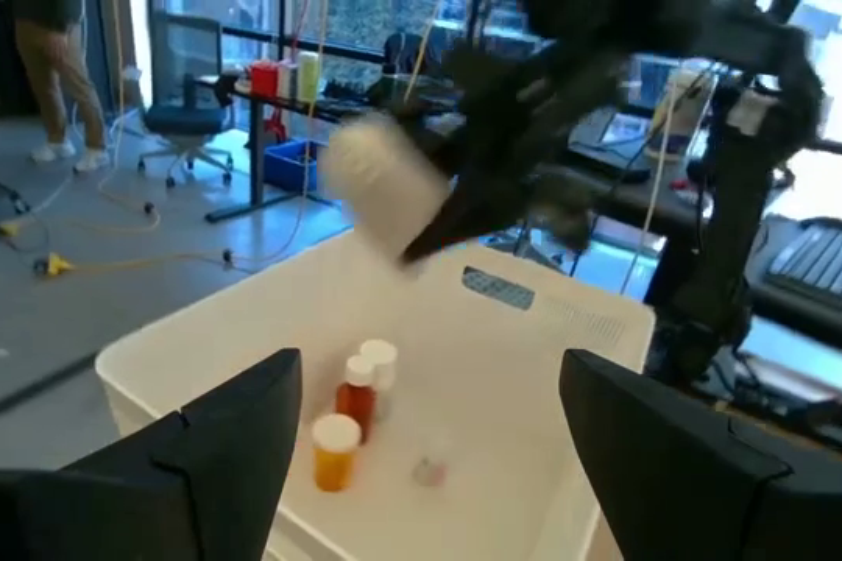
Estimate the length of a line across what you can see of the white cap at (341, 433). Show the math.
Physical span ≈ 4.7 cm
Edge pixels: (312, 433), (360, 433)
Apparent span = 360 − 312 = 48 px
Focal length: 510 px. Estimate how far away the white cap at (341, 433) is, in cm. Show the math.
Depth = focal length × physical span / apparent span = 510 × 4.7 / 48 = 49.9 cm
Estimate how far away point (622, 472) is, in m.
0.082
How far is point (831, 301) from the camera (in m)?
0.868
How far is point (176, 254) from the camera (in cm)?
265.2
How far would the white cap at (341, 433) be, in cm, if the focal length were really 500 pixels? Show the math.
Depth = focal length × physical span / apparent span = 500 × 4.7 / 48 = 49.0 cm
